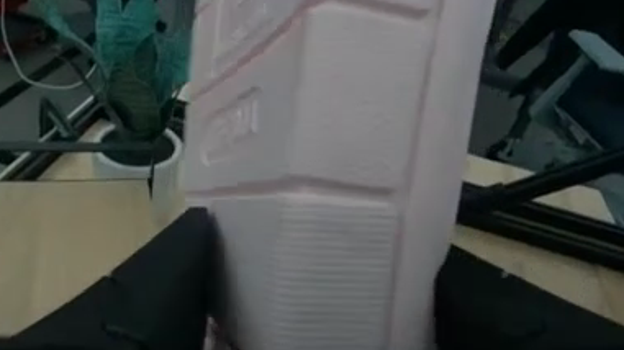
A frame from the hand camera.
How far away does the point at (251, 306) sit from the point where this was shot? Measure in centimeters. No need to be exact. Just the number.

8

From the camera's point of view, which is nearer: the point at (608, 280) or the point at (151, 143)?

point at (151, 143)

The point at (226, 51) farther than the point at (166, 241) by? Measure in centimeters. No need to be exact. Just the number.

2

